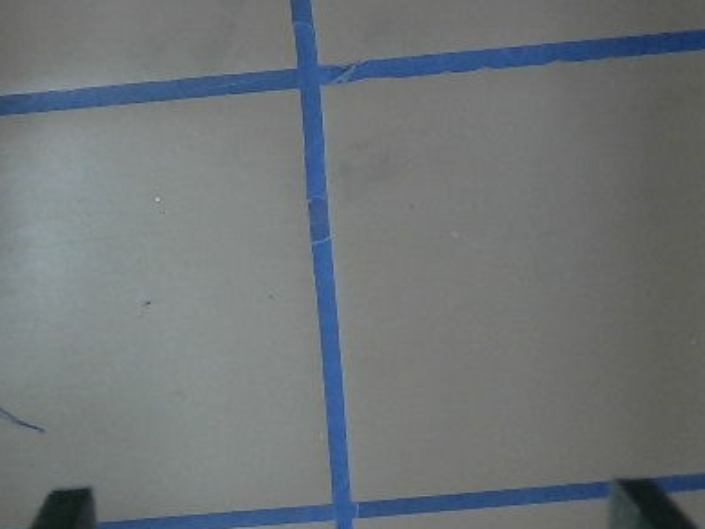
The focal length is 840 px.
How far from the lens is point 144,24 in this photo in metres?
0.399

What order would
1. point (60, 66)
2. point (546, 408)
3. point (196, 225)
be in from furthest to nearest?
1. point (546, 408)
2. point (196, 225)
3. point (60, 66)

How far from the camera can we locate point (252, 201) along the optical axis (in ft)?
1.406

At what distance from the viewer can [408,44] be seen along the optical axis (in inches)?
16.22

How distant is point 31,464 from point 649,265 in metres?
0.348

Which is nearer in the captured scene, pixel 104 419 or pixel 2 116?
pixel 2 116

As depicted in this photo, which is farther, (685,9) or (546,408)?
(546,408)

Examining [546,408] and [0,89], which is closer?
[0,89]

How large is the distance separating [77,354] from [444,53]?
24.7cm

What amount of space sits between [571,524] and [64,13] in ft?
1.270

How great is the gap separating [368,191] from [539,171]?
0.087m

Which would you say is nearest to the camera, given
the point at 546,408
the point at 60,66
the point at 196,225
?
the point at 60,66

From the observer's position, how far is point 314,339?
1.485 feet

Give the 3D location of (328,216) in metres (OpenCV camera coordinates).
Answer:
(-0.012, -0.025, 0.434)

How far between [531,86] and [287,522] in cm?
27.1

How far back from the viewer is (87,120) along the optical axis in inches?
16.15

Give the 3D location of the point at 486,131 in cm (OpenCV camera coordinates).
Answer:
(6.7, -6.7, 42.8)

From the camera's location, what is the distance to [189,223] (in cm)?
42.9

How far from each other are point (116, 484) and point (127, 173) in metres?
0.176

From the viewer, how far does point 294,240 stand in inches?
17.17

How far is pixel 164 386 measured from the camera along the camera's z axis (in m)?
0.454

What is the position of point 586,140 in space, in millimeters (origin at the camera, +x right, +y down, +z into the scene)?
(118, -63, 433)

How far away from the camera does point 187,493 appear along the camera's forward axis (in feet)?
1.550
